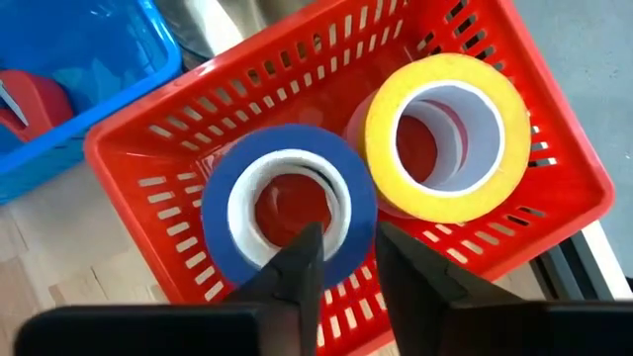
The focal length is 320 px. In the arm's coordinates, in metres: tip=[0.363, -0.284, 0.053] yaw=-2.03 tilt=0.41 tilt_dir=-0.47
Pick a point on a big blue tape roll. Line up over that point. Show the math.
Big blue tape roll: pixel (291, 148)
Going straight down, the gripper lands at: (352, 231)
Offset right in the picture ≈ -0.022 m
Offset up in the picture ≈ 0.028 m
Picture right, in the arm's axes = (cos(yaw), sin(yaw)) = (cos(-2.03), sin(-2.03)) = (-0.443, -0.896)
Picture up, in the arm's axes = (-sin(yaw), cos(yaw)) = (0.896, -0.443)
Move = offset right × picture right + offset up × picture up = -0.022 × (-0.443, -0.896) + 0.028 × (0.896, -0.443) = (0.035, 0.007) m
Goal = tip + move = (0.363, -0.284) + (0.035, 0.007) = (0.398, -0.277) m
Length of the move = √(0.035² + 0.007²) = 0.036 m
Already lined up (within 0.02 m)? 0.036 ≥ 0.02, so no
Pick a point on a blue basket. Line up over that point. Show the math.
Blue basket: pixel (97, 44)
Going straight down, the gripper lands at: (352, 231)
Offset right in the picture ≈ -0.123 m
Offset up in the picture ≈ 0.087 m
Picture right, in the arm's axes = (cos(yaw), sin(yaw)) = (cos(-2.03), sin(-2.03)) = (-0.443, -0.896)
Picture up, in the arm's axes = (-sin(yaw), cos(yaw)) = (0.896, -0.443)
Move = offset right × picture right + offset up × picture up = -0.123 × (-0.443, -0.896) + 0.087 × (0.896, -0.443) = (0.132, 0.072) m
Goal = tip + move = (0.363, -0.284) + (0.132, 0.072) = (0.495, -0.212) m
Length of the move = √(0.132² + 0.072²) = 0.150 m
Already lined up (within 0.02 m)? 0.150 ≥ 0.02, so no
